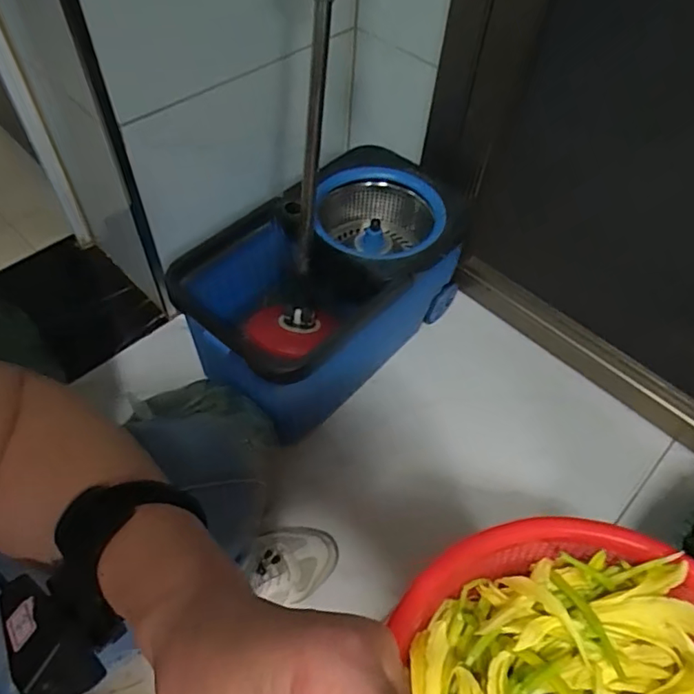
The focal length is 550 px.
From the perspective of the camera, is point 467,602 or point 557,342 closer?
point 467,602

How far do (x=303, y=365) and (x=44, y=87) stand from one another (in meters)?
0.49

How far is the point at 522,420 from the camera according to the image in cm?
94.7

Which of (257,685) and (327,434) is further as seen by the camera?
(327,434)

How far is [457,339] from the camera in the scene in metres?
1.01

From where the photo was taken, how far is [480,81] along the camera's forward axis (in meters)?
0.76

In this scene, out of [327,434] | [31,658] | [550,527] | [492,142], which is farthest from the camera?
[327,434]

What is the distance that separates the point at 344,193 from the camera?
880mm

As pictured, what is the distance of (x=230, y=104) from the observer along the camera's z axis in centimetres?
76.2

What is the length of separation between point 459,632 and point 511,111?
669 millimetres

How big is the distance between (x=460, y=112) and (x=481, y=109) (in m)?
0.03

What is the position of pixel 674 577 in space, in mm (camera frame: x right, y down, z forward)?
(216, 152, 364)

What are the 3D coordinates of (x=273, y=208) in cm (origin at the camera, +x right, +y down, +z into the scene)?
(-10.8, -20.4, 81.2)

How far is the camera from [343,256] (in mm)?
810

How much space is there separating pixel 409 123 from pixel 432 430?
52.2cm

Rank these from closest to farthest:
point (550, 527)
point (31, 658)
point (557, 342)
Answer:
1. point (31, 658)
2. point (550, 527)
3. point (557, 342)

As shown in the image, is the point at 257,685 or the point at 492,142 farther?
the point at 492,142

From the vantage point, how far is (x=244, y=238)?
82.6 centimetres

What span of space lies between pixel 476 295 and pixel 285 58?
53.2cm

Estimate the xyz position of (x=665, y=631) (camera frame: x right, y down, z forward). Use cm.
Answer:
(20.1, 18.0, 34.9)

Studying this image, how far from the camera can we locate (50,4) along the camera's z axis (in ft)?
1.86

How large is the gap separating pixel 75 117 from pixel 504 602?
0.73m

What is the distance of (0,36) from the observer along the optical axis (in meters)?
0.72
